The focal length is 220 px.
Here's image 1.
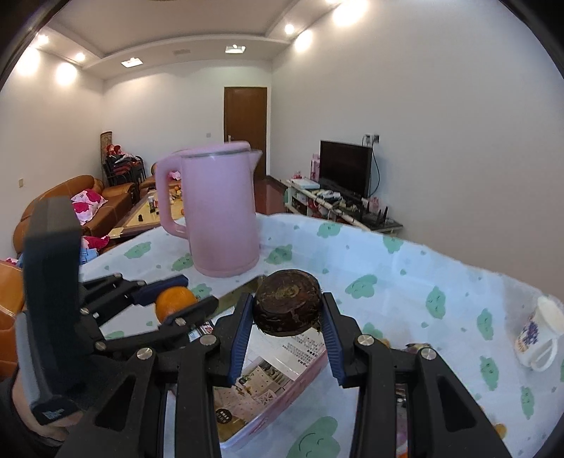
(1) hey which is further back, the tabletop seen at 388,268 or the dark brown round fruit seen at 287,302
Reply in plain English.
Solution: The tabletop is deeper.
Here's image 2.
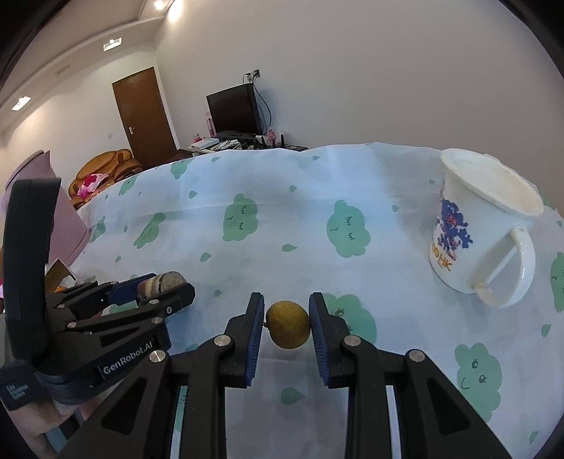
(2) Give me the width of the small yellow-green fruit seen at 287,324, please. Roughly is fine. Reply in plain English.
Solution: I'd put it at 2 centimeters.
